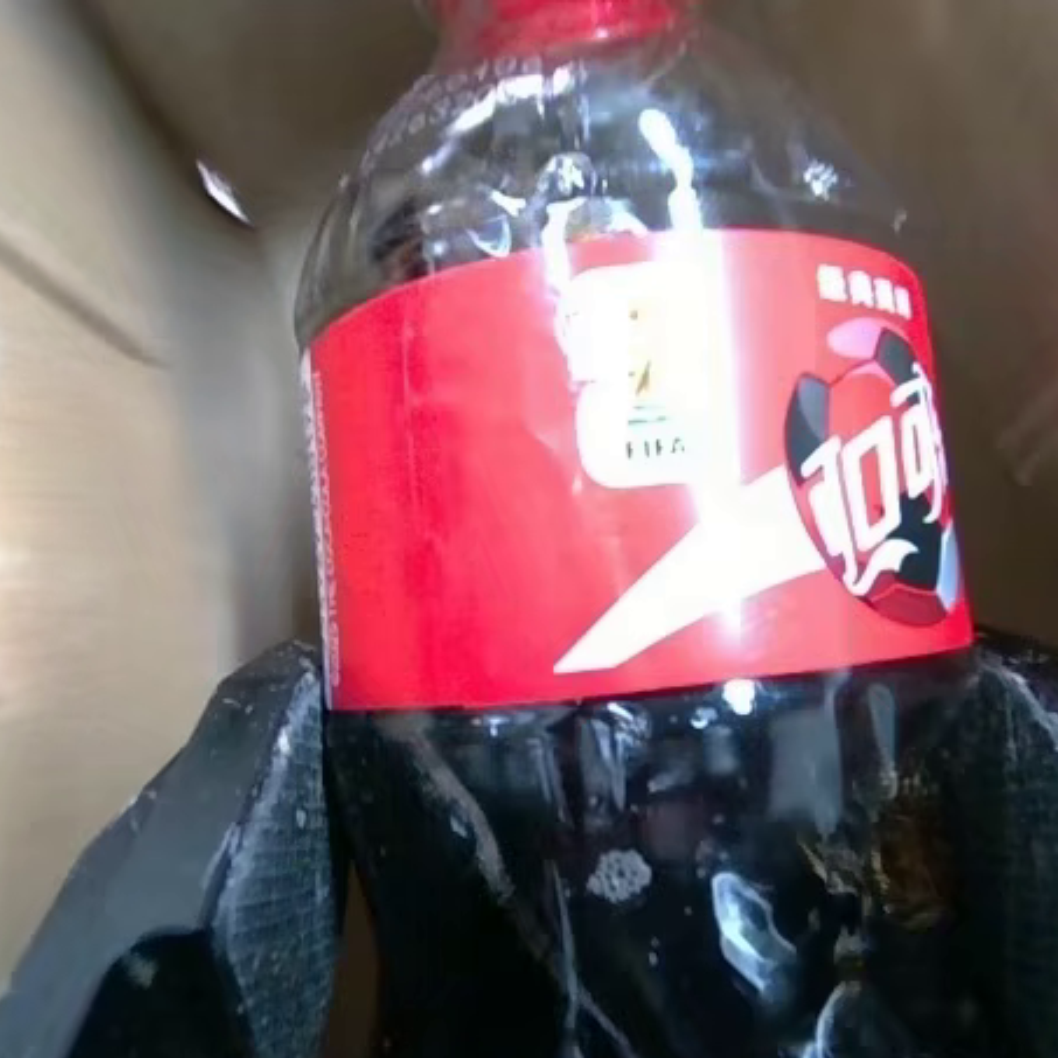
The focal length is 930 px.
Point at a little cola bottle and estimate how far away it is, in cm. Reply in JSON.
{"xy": [650, 631], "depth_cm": 6.8}
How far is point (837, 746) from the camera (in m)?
0.070
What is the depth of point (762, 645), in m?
0.069
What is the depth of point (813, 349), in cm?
7.4
